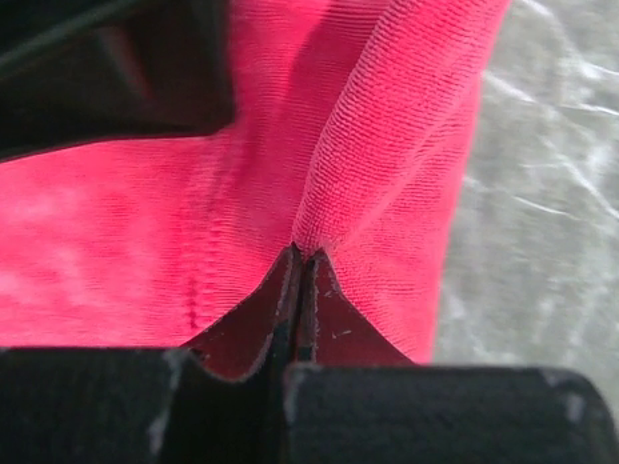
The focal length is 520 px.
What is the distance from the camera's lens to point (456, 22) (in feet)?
0.434

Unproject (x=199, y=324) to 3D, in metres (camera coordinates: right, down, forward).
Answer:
(-0.040, 0.033, 0.193)

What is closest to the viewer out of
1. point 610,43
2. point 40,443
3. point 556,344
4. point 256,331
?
point 40,443

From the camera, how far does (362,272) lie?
0.569ft

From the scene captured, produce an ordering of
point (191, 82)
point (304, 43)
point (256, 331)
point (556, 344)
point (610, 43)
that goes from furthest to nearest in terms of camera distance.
point (556, 344)
point (610, 43)
point (304, 43)
point (191, 82)
point (256, 331)

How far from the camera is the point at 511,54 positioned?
181mm

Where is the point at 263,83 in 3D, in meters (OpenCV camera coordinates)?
(-0.015, -0.048, 0.168)

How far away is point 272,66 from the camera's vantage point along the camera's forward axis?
16.5 cm

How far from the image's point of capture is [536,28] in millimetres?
179

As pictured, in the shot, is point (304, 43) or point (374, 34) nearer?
point (374, 34)

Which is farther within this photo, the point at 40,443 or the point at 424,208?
the point at 424,208

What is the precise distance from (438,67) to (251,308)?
82mm

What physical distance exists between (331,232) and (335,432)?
0.381 feet

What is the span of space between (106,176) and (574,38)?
0.172m

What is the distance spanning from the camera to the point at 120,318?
0.193 meters

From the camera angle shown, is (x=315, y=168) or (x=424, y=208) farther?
(x=424, y=208)

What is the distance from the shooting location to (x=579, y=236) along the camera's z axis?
206mm

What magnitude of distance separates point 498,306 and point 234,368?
0.167 m

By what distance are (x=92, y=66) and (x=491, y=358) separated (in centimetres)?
18.8

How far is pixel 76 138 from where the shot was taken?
12.2cm

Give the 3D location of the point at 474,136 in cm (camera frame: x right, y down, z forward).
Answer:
(6.1, -3.5, 18.9)

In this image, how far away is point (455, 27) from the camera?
13.3cm

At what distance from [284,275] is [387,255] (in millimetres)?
64
